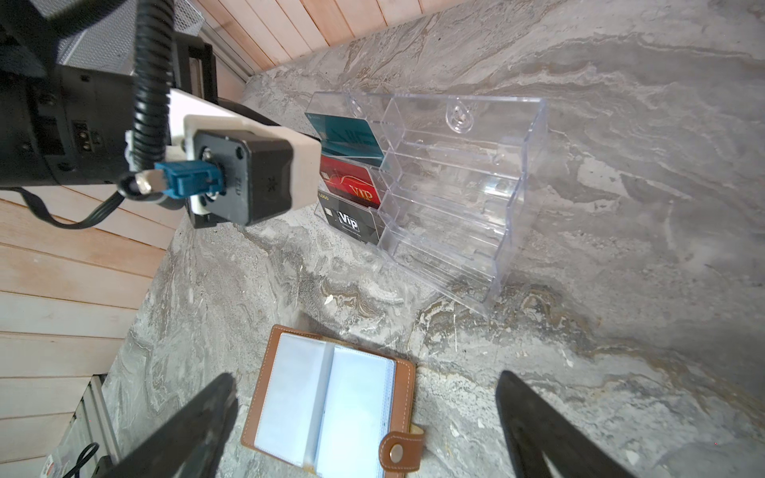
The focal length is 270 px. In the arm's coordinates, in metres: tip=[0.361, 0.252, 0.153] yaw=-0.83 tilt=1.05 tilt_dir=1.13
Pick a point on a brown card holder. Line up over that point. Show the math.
Brown card holder: at (402, 445)
Going straight down, the gripper lands at: (463, 380)
Offset right in the picture: about -0.036 m
Offset up in the picture: about -0.035 m
Picture right, in the arm's axes = (cos(yaw), sin(yaw)) = (cos(-0.83), sin(-0.83)) = (0.675, -0.738)
Picture up, in the arm's axes = (-sin(yaw), cos(yaw)) = (0.738, 0.675)
Move = offset right * picture right + offset up * picture up = -0.036 * (0.675, -0.738) + (-0.035) * (0.738, 0.675) = (-0.050, 0.003) m
Goal = tip + move = (0.361, 0.252) + (-0.050, 0.003) = (0.311, 0.255) m
Distance to move = sqrt((-0.050)^2 + 0.003^2) = 0.050 m
Already lined up (within 0.02 m)? 0.050 >= 0.02, so no
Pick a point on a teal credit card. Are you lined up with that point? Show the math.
Teal credit card: at (346, 135)
Going straight down, the gripper lands at: (463, 380)
Offset right in the picture: about -0.048 m
Offset up in the picture: about 0.183 m
Picture right, in the arm's axes = (cos(yaw), sin(yaw)) = (cos(-0.83), sin(-0.83)) = (0.675, -0.738)
Picture up, in the arm's axes = (-sin(yaw), cos(yaw)) = (0.738, 0.675)
Move = offset right * picture right + offset up * picture up = -0.048 * (0.675, -0.738) + 0.183 * (0.738, 0.675) = (0.103, 0.159) m
Goal = tip + move = (0.361, 0.252) + (0.103, 0.159) = (0.464, 0.411) m
Distance to move = sqrt(0.103^2 + 0.159^2) = 0.189 m
Lined up (within 0.02 m)? 0.189 >= 0.02, so no
